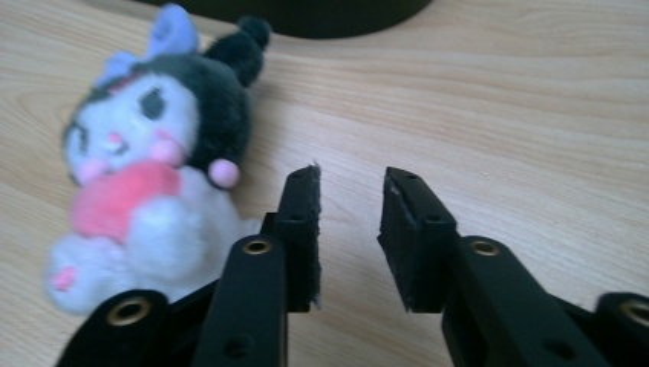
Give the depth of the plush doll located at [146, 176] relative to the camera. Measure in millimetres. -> Around 98 mm
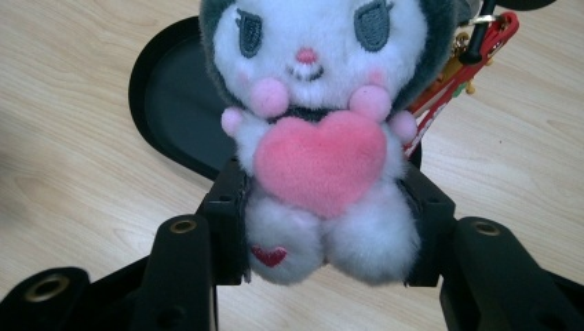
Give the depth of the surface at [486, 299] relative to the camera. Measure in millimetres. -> Around 52 mm
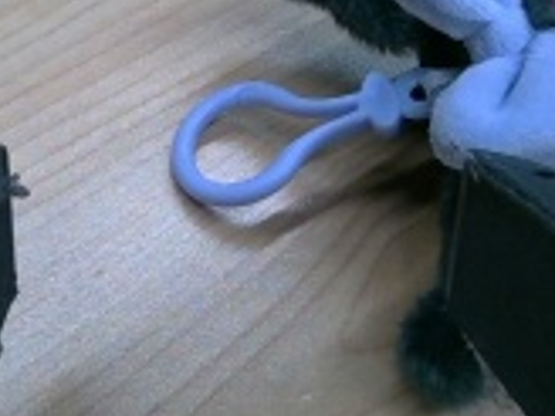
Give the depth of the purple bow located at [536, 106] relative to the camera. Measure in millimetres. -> Around 115 mm
